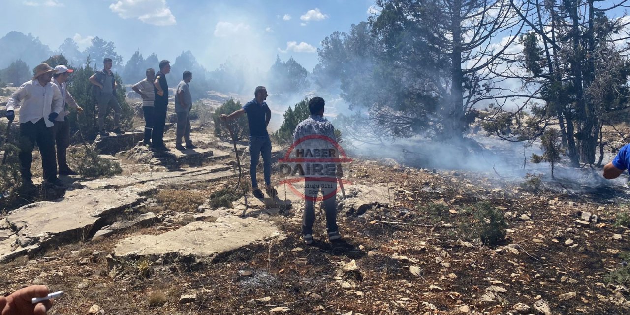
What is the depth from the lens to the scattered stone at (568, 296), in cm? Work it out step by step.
Edges: (558, 298), (576, 294)
Physical span across the view ≈ 13.9 cm
Span in pixels = √((576 - 558)² + (298 - 294)²) = 18 px
Focal length ≈ 390 px
Depth = focal length · physical span / span in pixels = 390 · 13.9 / 18 = 301.2 cm
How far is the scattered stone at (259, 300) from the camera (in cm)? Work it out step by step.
Edges: (247, 302), (271, 298)
Physical span across the view ≈ 18.2 cm
Span in pixels = √((271 - 247)² + (302 - 298)²) = 24 px
Depth = focal length · physical span / span in pixels = 390 · 18.2 / 24 = 295.8 cm
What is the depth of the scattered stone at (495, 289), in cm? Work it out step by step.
Edges: (486, 289), (507, 290)
Physical span across the view ≈ 16.3 cm
Span in pixels = √((507 - 486)² + (290 - 289)²) = 21 px
Depth = focal length · physical span / span in pixels = 390 · 16.3 / 21 = 302.7 cm
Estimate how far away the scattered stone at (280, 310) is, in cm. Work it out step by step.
Edges: (270, 309), (291, 309)
Physical span across the view ≈ 14.8 cm
Span in pixels = 291 - 270 = 21 px
Depth = focal length · physical span / span in pixels = 390 · 14.8 / 21 = 274.9 cm
